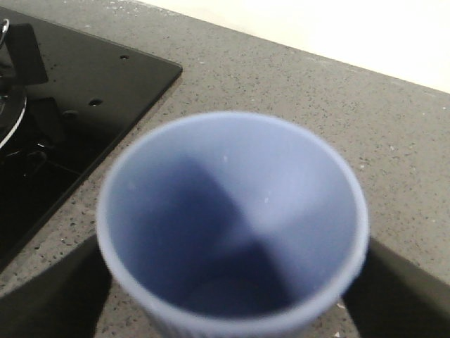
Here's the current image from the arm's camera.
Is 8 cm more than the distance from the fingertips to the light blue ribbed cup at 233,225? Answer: yes
